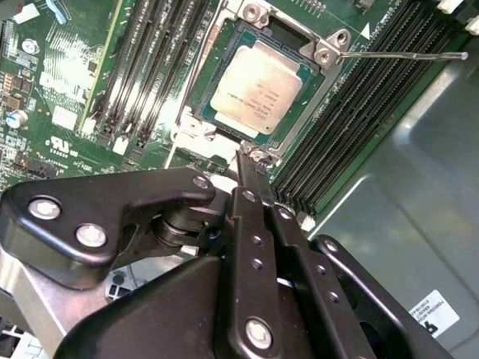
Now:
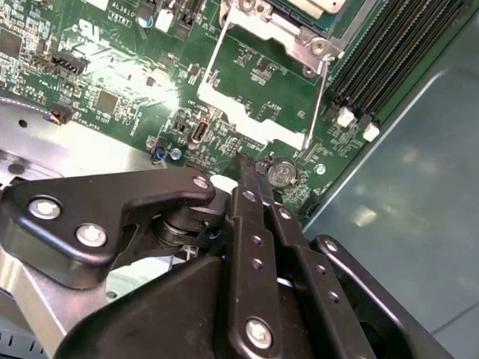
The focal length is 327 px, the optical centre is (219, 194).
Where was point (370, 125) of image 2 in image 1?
[307, 218]
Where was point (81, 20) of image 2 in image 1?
[52, 137]
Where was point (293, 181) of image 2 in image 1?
hidden
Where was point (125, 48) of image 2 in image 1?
[92, 156]
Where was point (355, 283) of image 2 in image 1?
on the gripper
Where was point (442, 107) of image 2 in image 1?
[362, 211]
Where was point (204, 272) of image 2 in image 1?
on the gripper
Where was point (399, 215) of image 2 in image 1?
hidden
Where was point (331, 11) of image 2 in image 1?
[265, 133]
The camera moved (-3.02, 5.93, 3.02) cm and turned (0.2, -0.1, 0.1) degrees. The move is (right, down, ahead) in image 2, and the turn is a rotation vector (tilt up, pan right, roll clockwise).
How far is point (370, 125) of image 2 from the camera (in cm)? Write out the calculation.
Same point in image 1: (307, 218)
Lens distortion: small
With the camera's turn undone = (307, 218) rotated by (-0.2, 0.1, -0.1) degrees = (308, 219)
Disparity in y = 219 - 125 = 94 px
Pixels from centre = 219 - 194 = 25 px
Depth = (focal length * move down - pixels from centre * move ahead) / disparity = (327 * 5.93 - 25 * 3.02) / 94 = (1939.11 - 75.5) / 94 = 1863.61 / 94 = 19.8 cm
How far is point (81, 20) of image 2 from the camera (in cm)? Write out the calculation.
Same point in image 1: (52, 137)
Lens distortion: small
With the camera's turn undone = (52, 137) rotated by (-0.2, 0.1, -0.1) degrees = (53, 139)
Disparity in y = 139 - 20 = 119 px
Pixels from centre = 139 - 194 = -55 px
Depth = (focal length * move down - pixels from centre * move ahead) / disparity = (327 * 5.93 - (-55) * 3.02) / 119 = (1939.11 - (-166.1)) / 119 = 2105.21 / 119 = 17.7 cm
